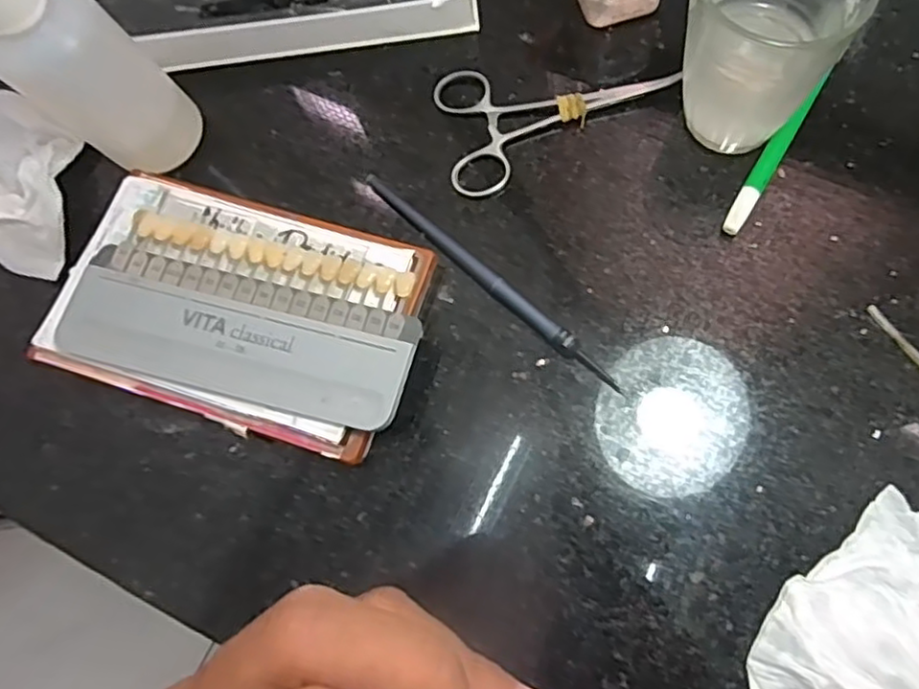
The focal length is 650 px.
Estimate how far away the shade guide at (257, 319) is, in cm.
27.2
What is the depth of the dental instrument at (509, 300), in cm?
29.7
